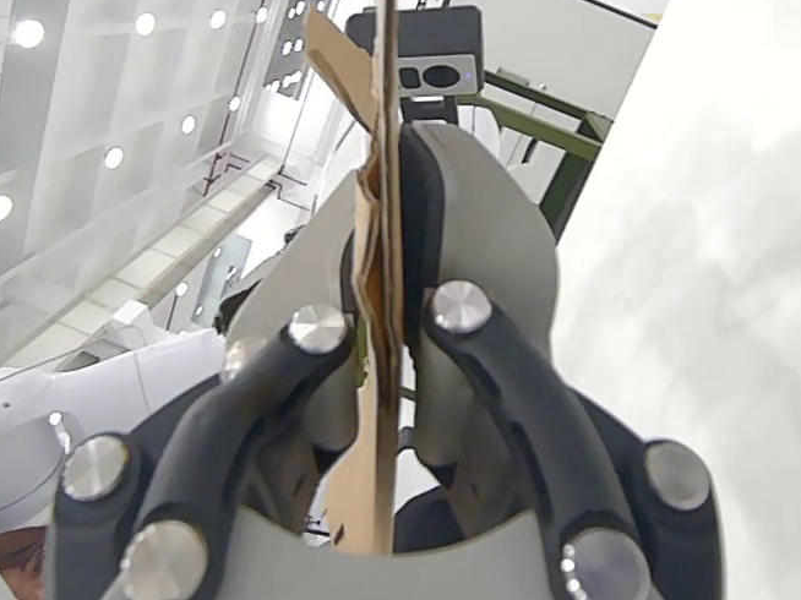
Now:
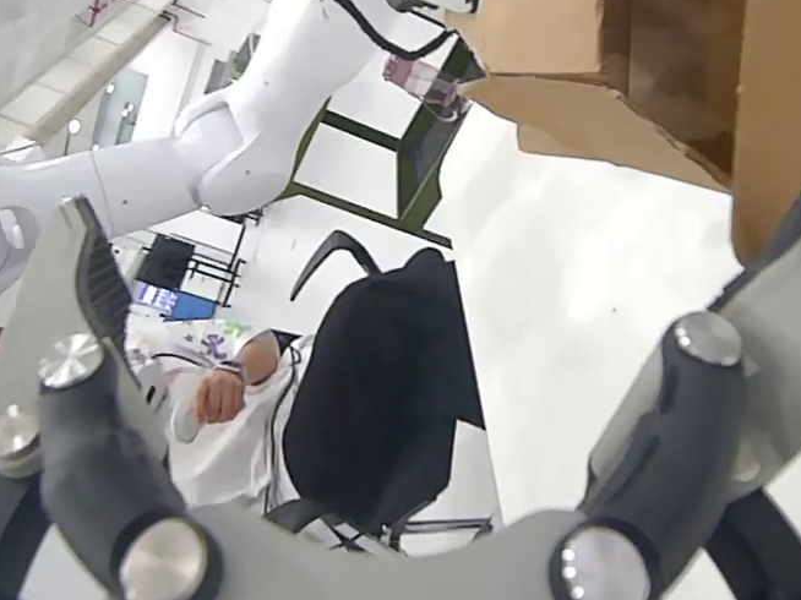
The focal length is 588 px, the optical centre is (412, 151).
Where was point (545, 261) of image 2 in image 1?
hidden
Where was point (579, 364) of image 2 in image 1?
out of view
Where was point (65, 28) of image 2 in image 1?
[182, 198]
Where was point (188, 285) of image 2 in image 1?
hidden
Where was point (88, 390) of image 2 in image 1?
on the gripper
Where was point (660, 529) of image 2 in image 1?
on the gripper
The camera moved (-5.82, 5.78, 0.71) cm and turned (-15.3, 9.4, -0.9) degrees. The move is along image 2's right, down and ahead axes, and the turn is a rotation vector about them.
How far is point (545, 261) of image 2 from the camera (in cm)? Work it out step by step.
Match in image 1: hidden, so can't triangulate
Depth ≈ 47.9 cm
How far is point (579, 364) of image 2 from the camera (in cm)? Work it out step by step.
Match in image 1: out of view, so can't triangulate
Depth ≈ 39.5 cm
